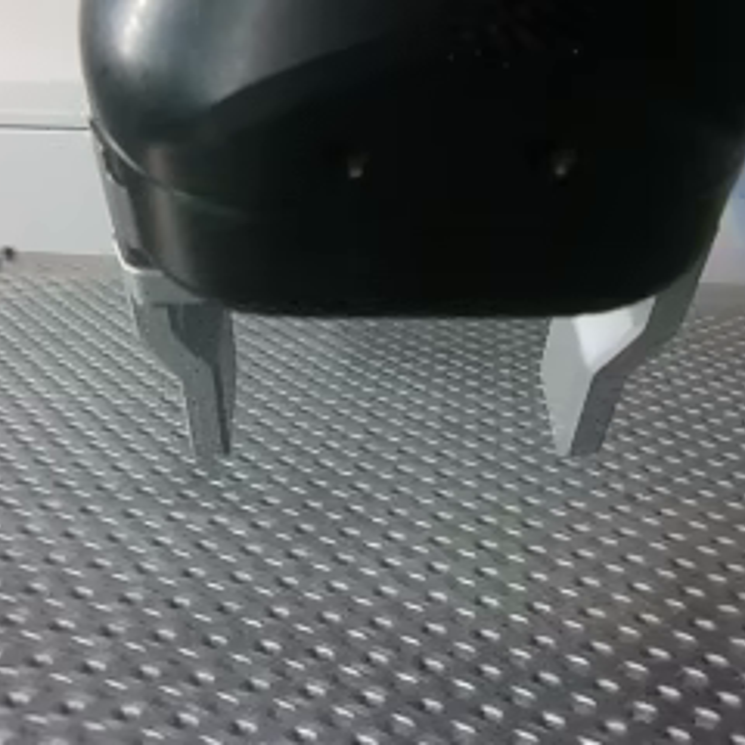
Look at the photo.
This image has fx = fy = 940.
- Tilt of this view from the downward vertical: 66°
